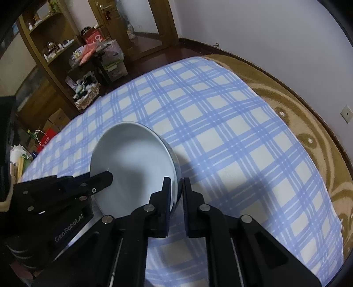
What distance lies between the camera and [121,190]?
0.517ft

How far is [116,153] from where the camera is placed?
155 mm

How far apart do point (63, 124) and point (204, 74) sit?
1.210m

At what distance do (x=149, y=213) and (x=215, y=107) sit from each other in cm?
18.7

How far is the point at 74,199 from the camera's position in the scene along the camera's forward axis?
0.077 metres

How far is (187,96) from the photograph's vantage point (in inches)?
9.20

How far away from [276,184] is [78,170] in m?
0.337

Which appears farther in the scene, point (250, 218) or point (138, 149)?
point (138, 149)

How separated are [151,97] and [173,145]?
0.124m

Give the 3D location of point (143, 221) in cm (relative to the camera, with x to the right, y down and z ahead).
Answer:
(-1.7, 4.0, 6.4)

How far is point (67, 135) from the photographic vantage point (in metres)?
0.293

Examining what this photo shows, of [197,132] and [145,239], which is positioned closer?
[145,239]

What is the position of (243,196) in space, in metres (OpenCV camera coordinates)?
(0.080, 0.060, 0.138)

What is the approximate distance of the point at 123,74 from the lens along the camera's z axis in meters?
1.285

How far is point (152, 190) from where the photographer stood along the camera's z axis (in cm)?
15.3

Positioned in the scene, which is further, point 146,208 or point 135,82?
point 135,82

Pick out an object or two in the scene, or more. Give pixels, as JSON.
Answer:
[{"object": "brown patterned cover", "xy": [309, 124]}]

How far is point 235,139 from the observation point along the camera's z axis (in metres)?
0.174
